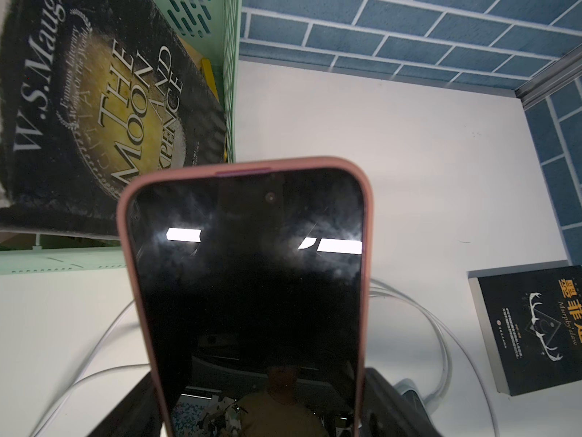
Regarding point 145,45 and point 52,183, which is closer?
point 52,183

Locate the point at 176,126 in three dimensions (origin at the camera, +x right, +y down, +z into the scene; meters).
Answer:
(-0.096, -0.071, 0.196)

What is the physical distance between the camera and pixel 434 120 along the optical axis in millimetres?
468

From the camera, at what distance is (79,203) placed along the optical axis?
0.384 feet

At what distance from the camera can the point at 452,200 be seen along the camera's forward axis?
1.412 ft

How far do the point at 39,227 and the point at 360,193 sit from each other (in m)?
0.137

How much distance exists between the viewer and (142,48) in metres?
0.153

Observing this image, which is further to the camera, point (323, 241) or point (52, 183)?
point (52, 183)

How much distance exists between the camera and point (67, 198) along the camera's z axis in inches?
4.34

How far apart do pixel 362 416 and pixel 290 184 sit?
76 millimetres

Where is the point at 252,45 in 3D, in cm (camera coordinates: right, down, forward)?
(-6.2, -24.6, 38.3)

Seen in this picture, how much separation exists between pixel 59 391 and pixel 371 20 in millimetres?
589

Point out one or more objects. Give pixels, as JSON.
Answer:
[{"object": "phone", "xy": [248, 283]}]

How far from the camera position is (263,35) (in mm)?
374

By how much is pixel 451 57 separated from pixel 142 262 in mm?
593

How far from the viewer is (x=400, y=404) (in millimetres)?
72

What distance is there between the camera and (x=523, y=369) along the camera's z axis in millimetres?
366

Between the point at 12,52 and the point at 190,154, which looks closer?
the point at 12,52
